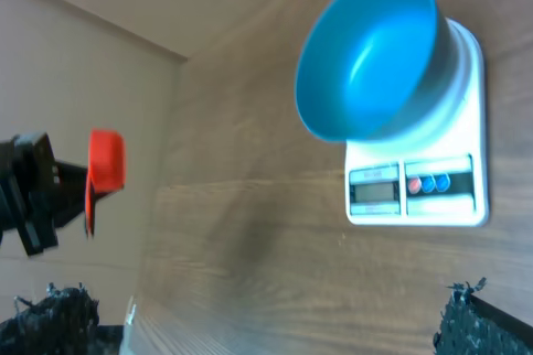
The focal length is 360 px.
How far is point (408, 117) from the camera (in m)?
0.31
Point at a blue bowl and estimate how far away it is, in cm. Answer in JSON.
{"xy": [375, 55], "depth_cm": 39.7}
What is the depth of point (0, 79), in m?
0.77
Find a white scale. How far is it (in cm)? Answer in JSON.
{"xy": [414, 172], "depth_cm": 35.5}
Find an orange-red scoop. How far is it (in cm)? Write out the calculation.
Pixel: (107, 152)
Edges: (87, 181), (123, 184)
Span in pixels = √((123 - 87)² + (184 - 181)²) = 36 px
Real span ≈ 3.3 cm
Distance = focal length × real span / span in pixels = 360 × 3.3 / 36 = 33.0 cm
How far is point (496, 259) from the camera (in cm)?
30.1
